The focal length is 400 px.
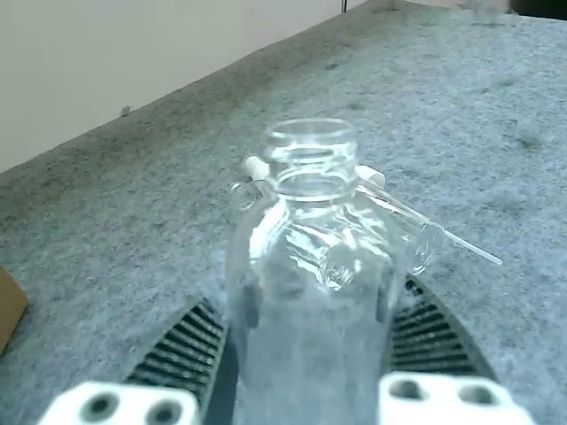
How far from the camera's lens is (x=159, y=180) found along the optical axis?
1.179ft

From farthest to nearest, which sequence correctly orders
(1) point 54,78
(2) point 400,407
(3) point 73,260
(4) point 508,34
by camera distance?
(4) point 508,34 > (1) point 54,78 > (3) point 73,260 > (2) point 400,407

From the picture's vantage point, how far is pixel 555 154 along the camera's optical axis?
1.026 ft

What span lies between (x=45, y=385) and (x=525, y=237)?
30.0 cm

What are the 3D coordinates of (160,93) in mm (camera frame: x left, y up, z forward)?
(150, 146, 491)

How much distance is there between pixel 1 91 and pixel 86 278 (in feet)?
0.756

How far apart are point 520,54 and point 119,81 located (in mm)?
451

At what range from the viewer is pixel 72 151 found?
0.415m

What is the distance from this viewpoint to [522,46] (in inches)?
18.20

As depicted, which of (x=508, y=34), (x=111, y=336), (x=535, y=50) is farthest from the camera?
(x=508, y=34)

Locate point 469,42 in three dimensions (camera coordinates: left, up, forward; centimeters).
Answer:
(-22.7, 20.7, 49.0)

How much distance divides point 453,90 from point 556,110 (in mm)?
94

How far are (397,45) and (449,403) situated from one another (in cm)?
51.9

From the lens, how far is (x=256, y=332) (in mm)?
103

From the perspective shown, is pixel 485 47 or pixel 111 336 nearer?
pixel 111 336

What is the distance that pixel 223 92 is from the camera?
47.3 centimetres

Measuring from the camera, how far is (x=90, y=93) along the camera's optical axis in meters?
0.437

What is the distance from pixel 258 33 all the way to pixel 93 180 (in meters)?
0.312

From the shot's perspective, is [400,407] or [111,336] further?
[111,336]

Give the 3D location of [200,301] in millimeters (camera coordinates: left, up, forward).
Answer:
(22, -24, 108)

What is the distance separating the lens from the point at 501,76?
0.416 meters

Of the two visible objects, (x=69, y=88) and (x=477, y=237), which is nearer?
(x=477, y=237)

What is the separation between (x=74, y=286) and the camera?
27.7cm
